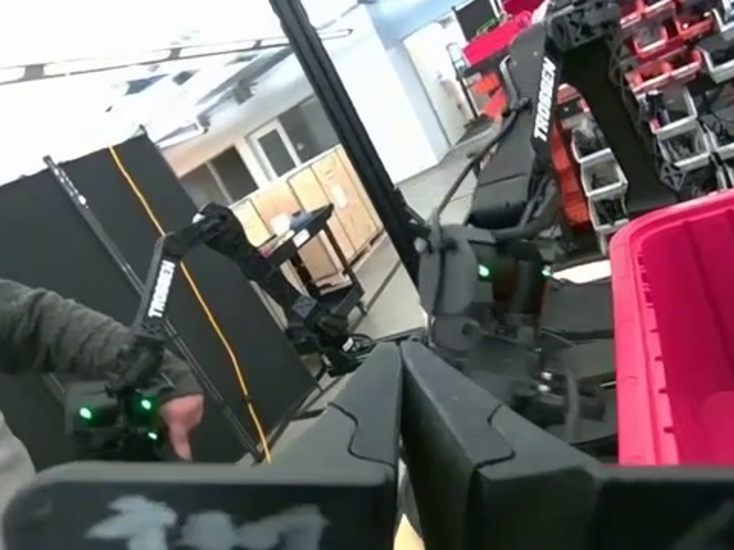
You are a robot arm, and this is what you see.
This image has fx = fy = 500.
### I want the one farther from the camera, point (569, 115) or point (269, 359).
Point (269, 359).

### How far into the scene is point (513, 515), counting from the camera?
5 cm.

### Report the depth value at point (638, 306).
37 cm.

### Distance of point (661, 168) from the lens?
63 cm.

### what is distance of point (575, 194) to the camera
272 cm.

